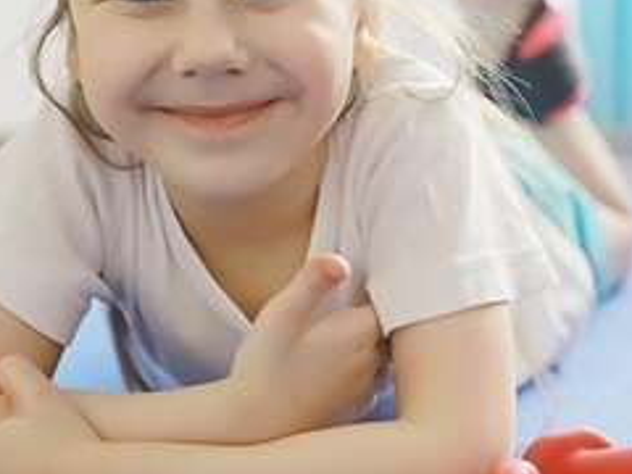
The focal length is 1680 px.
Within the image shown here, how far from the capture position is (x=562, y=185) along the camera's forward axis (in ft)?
4.62

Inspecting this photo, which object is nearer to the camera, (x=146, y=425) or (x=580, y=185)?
(x=146, y=425)

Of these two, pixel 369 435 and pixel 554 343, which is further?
pixel 554 343

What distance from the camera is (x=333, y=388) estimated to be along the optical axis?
0.94 metres

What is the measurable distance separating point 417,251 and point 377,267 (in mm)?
30

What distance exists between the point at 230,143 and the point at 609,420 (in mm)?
369

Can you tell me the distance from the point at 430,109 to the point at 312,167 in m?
0.08

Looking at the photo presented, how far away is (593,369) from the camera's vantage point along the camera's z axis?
1276 millimetres

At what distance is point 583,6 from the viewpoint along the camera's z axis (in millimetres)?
2802

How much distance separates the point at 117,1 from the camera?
3.00 feet

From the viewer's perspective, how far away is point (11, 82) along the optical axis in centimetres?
271

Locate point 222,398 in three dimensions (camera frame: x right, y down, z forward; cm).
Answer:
(-5, 9, 93)

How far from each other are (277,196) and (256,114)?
0.31ft

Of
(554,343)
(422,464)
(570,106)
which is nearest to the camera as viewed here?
(422,464)

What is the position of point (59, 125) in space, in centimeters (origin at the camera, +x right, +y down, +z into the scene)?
(-15, -7, 103)

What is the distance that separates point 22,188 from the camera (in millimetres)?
1012

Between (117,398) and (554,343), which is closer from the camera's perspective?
(117,398)

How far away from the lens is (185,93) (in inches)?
35.3

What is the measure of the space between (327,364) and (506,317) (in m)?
0.10

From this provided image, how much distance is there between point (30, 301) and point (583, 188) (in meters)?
0.76

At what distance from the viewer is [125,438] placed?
93 cm

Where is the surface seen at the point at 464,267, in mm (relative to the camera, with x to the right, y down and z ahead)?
(82, 17, 925)

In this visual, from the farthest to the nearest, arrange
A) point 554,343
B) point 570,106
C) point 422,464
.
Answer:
point 570,106
point 554,343
point 422,464
